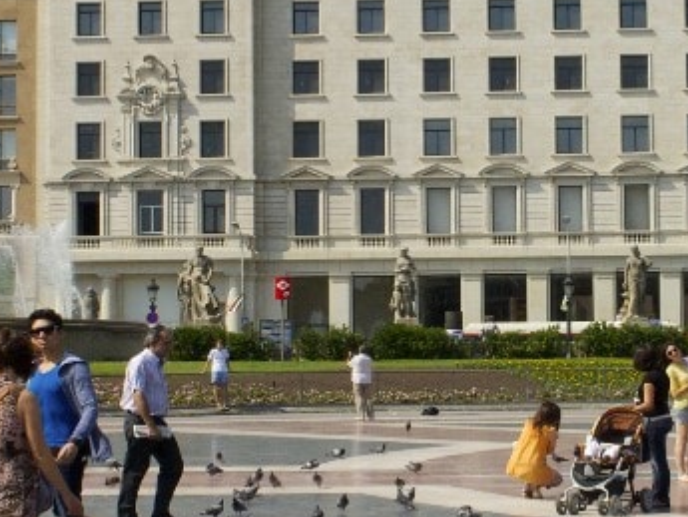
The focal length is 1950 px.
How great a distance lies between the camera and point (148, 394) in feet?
51.8

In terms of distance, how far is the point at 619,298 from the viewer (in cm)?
7438

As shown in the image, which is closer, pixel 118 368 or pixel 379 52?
pixel 118 368

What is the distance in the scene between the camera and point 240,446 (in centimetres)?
2890

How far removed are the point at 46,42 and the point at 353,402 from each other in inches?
1651

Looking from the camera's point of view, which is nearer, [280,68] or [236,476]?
[236,476]

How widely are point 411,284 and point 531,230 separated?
1092cm

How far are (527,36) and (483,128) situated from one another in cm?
393

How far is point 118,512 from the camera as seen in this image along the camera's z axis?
1672 centimetres

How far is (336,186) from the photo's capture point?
76.9 m

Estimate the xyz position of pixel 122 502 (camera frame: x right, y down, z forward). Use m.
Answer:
(-1.85, 2.04, 16.40)

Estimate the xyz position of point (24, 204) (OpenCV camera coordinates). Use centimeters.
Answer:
(-1281, -214, 7991)

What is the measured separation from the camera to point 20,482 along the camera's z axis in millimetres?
9915

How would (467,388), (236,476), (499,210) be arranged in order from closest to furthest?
(236,476) → (467,388) → (499,210)

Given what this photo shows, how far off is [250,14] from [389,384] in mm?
35273

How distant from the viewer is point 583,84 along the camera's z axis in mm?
75752

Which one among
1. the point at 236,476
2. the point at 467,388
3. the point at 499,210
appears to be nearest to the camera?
the point at 236,476

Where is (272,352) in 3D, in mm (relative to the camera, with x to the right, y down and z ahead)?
(-2140, 2811, 58621)

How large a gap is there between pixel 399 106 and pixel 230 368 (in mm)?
31320

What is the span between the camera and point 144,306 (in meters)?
77.5

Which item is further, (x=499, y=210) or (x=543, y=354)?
(x=499, y=210)

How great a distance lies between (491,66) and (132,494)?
6105cm

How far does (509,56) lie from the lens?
7608 cm
